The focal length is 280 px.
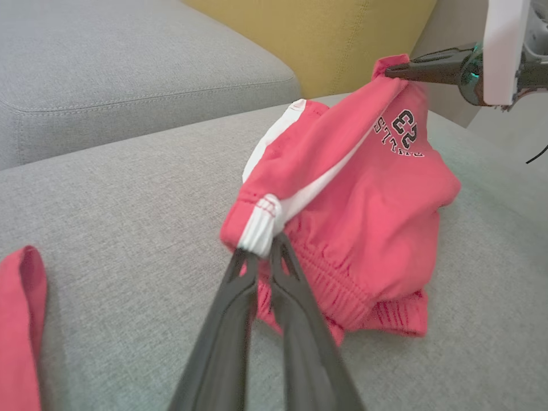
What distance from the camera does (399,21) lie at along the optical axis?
62.1cm

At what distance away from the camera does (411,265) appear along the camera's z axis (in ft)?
0.456

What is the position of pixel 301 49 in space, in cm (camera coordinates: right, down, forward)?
(6.3, -35.5, 65.1)

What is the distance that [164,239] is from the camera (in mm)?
176

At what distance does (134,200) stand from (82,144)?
0.254 m

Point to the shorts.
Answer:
[371,211]

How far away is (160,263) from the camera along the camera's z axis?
163 millimetres

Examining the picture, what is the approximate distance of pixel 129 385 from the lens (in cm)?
11.6

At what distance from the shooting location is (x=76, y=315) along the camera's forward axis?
132 mm

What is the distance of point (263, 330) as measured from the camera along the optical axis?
145mm

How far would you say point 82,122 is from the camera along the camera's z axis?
36.9cm

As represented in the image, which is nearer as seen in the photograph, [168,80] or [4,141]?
[4,141]

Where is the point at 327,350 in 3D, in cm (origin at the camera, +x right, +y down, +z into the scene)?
(1.2, 3.2, 6.0)

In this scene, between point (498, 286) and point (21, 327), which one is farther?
point (498, 286)

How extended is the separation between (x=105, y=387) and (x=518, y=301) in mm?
272

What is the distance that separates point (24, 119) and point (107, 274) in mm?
328

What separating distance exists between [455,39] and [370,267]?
0.822m

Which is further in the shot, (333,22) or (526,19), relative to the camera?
(333,22)
